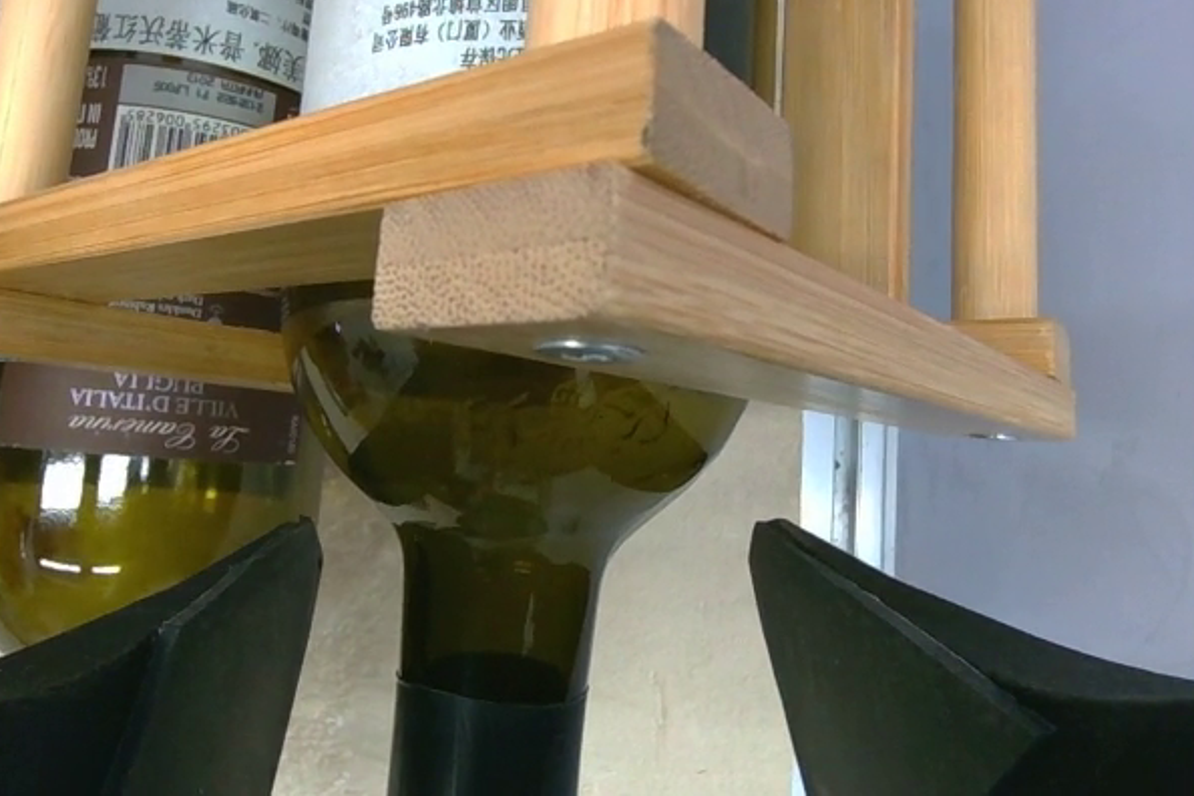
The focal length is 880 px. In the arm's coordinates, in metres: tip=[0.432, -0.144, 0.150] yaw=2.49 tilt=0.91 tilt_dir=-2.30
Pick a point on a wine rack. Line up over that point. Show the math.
Wine rack: pixel (583, 204)
Going straight down, the gripper lands at: (534, 539)
Gap right in the picture ≈ -0.007 m (measured in the arm's xy plane; from this camera angle, the point appears right of the landing spot)
Gap up in the picture ≈ 0.025 m
Picture right, in the arm's axes = (cos(yaw), sin(yaw)) = (cos(2.49), sin(2.49)) = (-0.795, 0.606)
Picture up, in the arm's axes = (-sin(yaw), cos(yaw)) = (-0.606, -0.795)
Move = gap right × picture right + gap up × picture up = -0.007 × (-0.795, 0.606) + 0.025 × (-0.606, -0.795) = (-0.010, -0.024) m
Target = tip + move = (0.432, -0.144) + (-0.010, -0.024) = (0.422, -0.168) m
Distance to move = √((-0.010)² + (-0.024)²) = 0.026 m
Already lined up (within 0.02 m)? 0.026 ≥ 0.02, so no
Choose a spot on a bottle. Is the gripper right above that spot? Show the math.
Bottle: pixel (133, 469)
Going straight down, the gripper lands at: (534, 539)
Gap right in the picture ≈ -0.075 m
Gap up in the picture ≈ 0.012 m
Picture right, in the arm's axes = (cos(yaw), sin(yaw)) = (cos(2.49), sin(2.49)) = (-0.795, 0.606)
Picture up, in the arm's axes = (-sin(yaw), cos(yaw)) = (-0.606, -0.795)
Move = gap right × picture right + gap up × picture up = -0.075 × (-0.795, 0.606) + 0.012 × (-0.606, -0.795) = (0.052, -0.055) m
Target = tip + move = (0.432, -0.144) + (0.052, -0.055) = (0.484, -0.199) m
Distance to move = √(0.052² + (-0.055)²) = 0.076 m
Lined up (within 0.02 m)? 0.076 ≥ 0.02, so no
